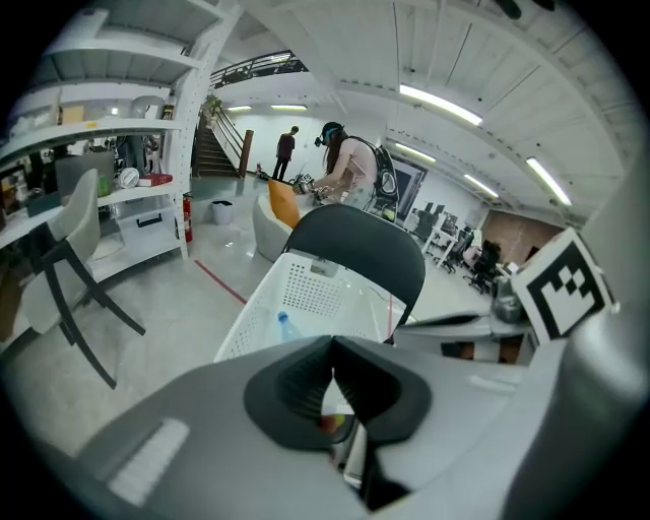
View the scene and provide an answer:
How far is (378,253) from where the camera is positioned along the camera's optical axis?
44.4cm

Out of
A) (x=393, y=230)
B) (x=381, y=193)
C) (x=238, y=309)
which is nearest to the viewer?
(x=393, y=230)

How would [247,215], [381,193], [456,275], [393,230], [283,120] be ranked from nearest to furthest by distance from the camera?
[393,230]
[381,193]
[247,215]
[456,275]
[283,120]

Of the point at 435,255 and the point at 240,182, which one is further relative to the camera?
the point at 435,255

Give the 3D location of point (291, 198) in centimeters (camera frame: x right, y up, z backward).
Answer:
(-38.0, 61.8, -144.6)

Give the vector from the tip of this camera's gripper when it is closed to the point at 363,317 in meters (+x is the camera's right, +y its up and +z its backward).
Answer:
(0.074, -0.088, -0.252)

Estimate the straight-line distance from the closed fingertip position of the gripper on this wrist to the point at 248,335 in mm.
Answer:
239

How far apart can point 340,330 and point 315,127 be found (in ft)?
16.318

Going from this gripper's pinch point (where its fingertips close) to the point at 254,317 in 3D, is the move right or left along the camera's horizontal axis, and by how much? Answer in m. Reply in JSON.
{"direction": "left", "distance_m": 0.159}

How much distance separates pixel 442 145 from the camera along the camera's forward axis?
2964 millimetres

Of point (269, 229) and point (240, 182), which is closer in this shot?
point (269, 229)

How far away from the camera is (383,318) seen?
123.1cm

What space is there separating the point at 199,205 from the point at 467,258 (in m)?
4.833

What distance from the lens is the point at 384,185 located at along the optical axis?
3.430ft

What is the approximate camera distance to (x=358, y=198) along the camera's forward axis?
1.122 metres

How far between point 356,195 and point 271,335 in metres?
1.081

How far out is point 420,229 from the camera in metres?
3.104

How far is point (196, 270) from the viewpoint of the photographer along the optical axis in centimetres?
97.2

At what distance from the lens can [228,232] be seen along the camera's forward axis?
157.3cm

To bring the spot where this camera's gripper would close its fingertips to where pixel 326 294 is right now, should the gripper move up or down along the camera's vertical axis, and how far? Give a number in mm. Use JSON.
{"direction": "down", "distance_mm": 55}

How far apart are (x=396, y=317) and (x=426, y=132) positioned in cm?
437.8

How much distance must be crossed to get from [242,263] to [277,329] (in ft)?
3.395

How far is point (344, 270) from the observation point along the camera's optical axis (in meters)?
0.450

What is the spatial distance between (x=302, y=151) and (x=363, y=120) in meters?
1.883

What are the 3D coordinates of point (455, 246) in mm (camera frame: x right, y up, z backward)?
(2821, 316, -2877)

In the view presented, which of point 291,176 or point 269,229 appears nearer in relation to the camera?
point 269,229

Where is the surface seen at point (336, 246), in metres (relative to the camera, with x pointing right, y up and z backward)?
(0.021, 0.043, -0.466)
